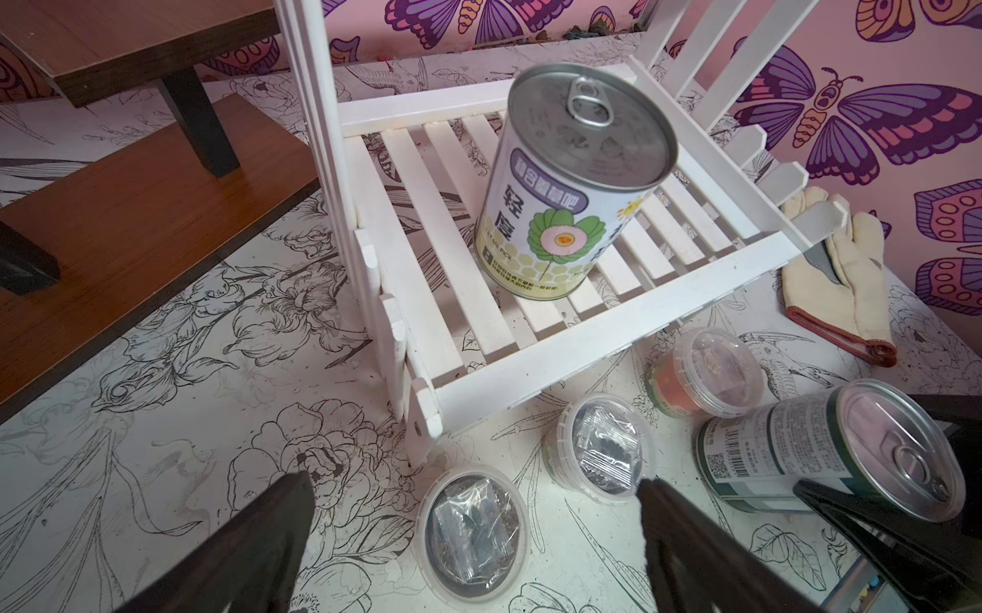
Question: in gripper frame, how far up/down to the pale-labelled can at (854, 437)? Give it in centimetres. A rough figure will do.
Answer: 7 centimetres down

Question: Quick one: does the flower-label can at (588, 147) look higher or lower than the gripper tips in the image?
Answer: higher

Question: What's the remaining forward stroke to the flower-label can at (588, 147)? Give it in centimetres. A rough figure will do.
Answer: 9 centimetres

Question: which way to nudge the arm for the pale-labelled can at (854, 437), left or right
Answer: right

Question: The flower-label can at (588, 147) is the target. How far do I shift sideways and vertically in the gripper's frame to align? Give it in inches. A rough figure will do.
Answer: 2 inches to the right / 3 inches up

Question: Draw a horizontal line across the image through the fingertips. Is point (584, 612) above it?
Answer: no

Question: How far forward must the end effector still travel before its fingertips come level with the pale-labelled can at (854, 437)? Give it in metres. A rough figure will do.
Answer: 0.09 metres

